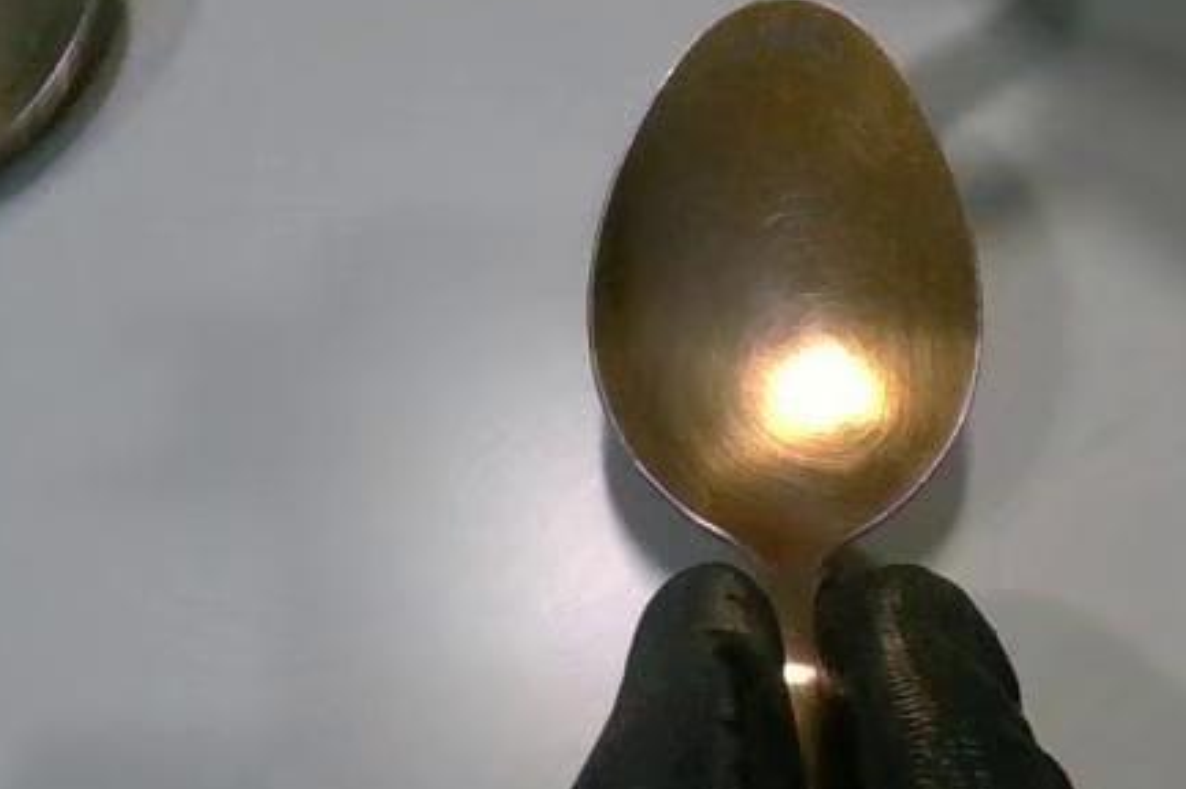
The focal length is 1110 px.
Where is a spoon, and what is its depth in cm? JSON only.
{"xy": [781, 278], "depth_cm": 11.7}
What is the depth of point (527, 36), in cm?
16.4
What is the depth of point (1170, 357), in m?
0.135
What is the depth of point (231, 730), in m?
0.115
